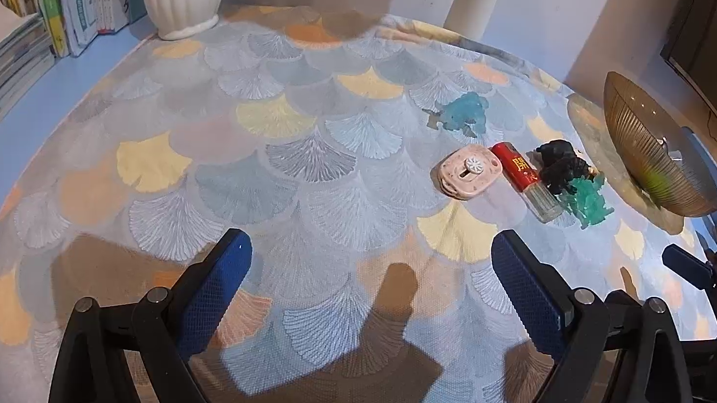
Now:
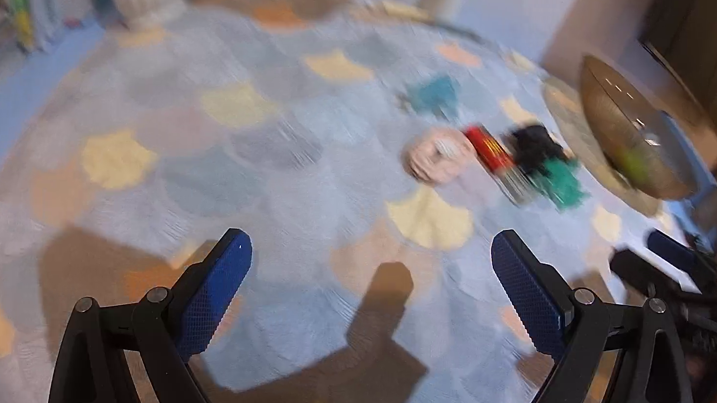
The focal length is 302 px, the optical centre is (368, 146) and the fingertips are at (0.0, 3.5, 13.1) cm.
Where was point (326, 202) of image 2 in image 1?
[356, 213]
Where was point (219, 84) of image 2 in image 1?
[253, 97]
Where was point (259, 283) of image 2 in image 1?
[288, 288]
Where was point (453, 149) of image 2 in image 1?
[480, 165]
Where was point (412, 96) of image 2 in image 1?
[442, 113]
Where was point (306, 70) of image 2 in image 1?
[339, 87]
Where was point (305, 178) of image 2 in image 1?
[336, 189]
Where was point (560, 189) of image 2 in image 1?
[584, 205]
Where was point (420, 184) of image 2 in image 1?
[448, 198]
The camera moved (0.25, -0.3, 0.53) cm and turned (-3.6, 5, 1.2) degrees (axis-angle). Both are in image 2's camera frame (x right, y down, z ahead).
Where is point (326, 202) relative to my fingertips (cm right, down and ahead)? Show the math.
In image 1: (356, 213)
Lens distortion: small
With the camera's turn undone = (356, 213) rotated by (3.6, -5, -1.2) degrees = (331, 194)
Parallax in y = 194 - 202 = -8 px, too small to triangulate
Estimated depth ≈ 15.8 cm
Right of the camera = (x - centre x) * depth / focal length = (326 - 368) * 15.8 / 302 = -2.2 cm
Down from the camera = (y - centre y) * depth / focal length = (202 - 146) * 15.8 / 302 = 2.9 cm
Offset = (right, down, depth) - fingertips = (-2.2, 2.9, 15.8) - (0.0, 3.5, 13.1) = (-2.2, -0.6, 2.7) cm
Between the fingers? no
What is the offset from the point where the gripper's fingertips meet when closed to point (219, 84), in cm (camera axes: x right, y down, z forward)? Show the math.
In image 1: (253, 97)
Lens distortion: too large to triangulate
Estimated depth ≈ 19.5 cm
Right of the camera ≈ -10.7 cm
Down from the camera ≈ -4.5 cm
Offset = (right, down, depth) - fingertips = (-10.7, -4.5, 19.5) - (0.0, 3.5, 13.1) = (-10.7, -8.0, 6.4) cm
Between the fingers? no
